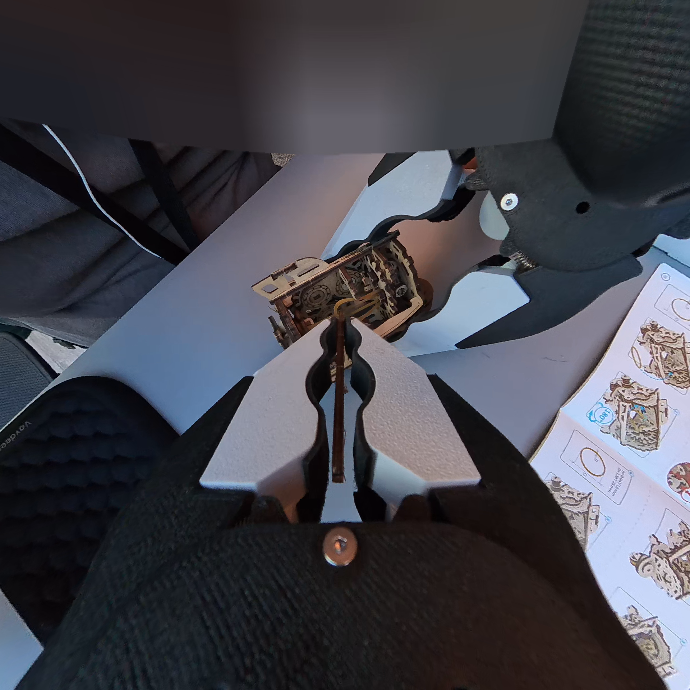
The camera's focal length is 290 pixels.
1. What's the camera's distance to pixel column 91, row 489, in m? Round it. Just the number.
0.19
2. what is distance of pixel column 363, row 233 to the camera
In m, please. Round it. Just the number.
0.16
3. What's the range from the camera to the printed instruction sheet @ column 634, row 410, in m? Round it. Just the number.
0.20
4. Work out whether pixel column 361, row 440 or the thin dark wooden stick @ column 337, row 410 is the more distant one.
thin dark wooden stick @ column 337, row 410
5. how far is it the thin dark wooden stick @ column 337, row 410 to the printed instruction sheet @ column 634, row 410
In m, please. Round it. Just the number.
0.23
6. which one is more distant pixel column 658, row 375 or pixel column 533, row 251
pixel column 658, row 375
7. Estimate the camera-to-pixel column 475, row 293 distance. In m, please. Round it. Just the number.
0.13
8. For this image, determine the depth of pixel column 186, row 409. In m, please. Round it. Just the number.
0.22
